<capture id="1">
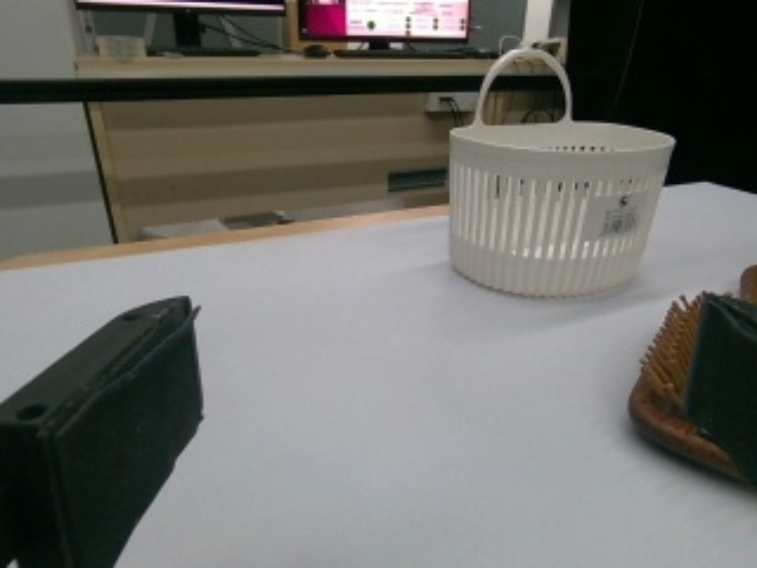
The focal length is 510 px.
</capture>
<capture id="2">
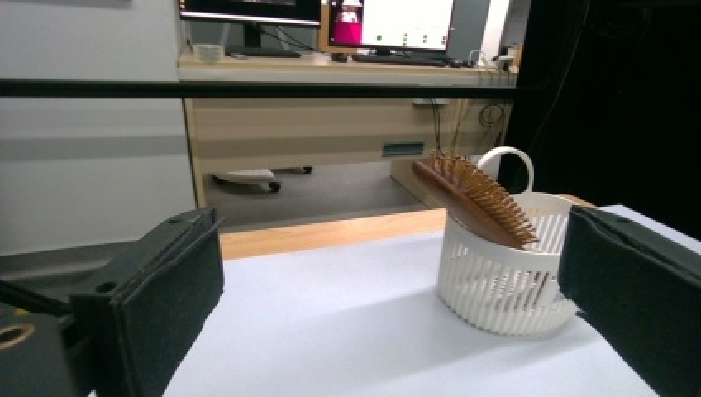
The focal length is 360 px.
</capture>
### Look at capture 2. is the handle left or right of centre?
right

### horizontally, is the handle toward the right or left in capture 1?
right

